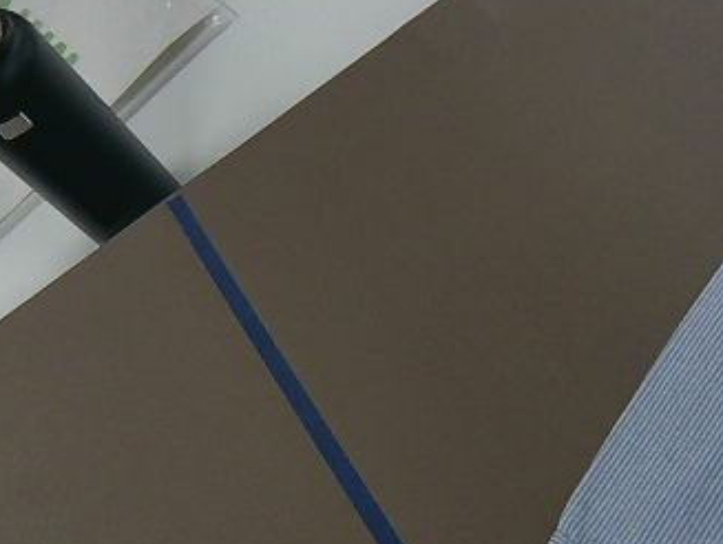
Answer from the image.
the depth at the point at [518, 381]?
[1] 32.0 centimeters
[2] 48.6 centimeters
[2]

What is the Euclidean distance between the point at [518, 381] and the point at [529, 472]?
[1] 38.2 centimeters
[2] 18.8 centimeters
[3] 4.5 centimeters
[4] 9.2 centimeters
[3]

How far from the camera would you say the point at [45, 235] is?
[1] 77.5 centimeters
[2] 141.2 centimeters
[1]

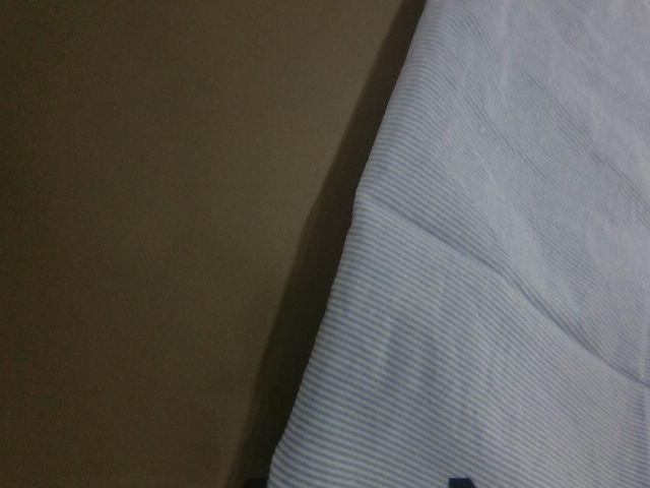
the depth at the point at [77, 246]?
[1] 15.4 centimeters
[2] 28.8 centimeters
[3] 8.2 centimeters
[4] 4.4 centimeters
[1]

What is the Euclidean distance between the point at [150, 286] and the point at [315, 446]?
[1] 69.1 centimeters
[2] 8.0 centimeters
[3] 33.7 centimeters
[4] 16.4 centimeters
[2]

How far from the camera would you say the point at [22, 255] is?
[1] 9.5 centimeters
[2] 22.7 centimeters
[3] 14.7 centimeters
[3]

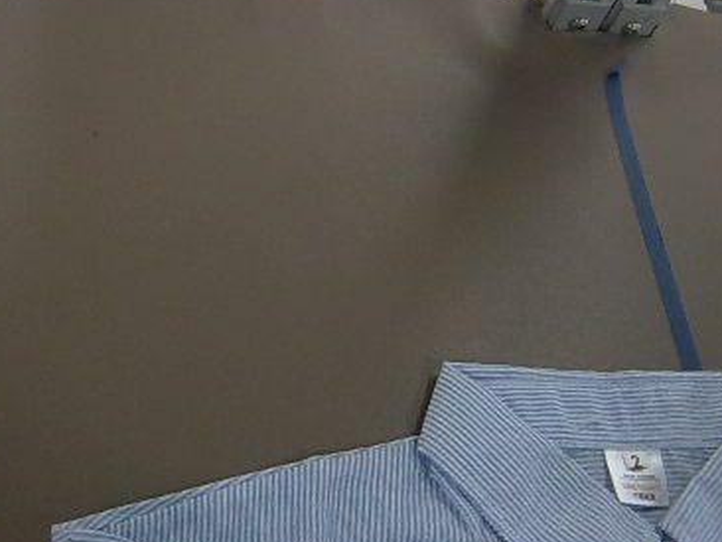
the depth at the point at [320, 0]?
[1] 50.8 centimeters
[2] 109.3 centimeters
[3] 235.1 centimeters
[1]

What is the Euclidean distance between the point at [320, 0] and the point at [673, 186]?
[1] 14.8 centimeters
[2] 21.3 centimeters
[2]

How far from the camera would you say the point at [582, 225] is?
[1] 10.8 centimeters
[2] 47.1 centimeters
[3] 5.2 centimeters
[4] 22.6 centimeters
[2]

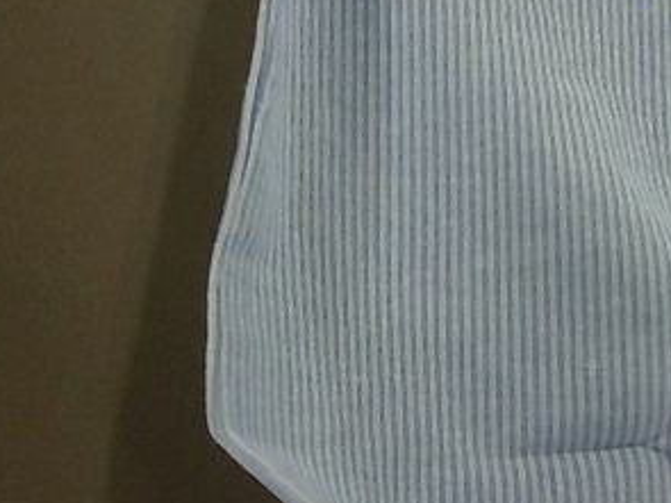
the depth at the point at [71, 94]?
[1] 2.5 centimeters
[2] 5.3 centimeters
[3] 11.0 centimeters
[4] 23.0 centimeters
[4]

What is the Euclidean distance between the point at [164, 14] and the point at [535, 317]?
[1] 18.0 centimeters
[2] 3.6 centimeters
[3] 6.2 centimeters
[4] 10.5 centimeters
[4]

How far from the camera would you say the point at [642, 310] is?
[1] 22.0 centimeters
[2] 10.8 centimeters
[1]

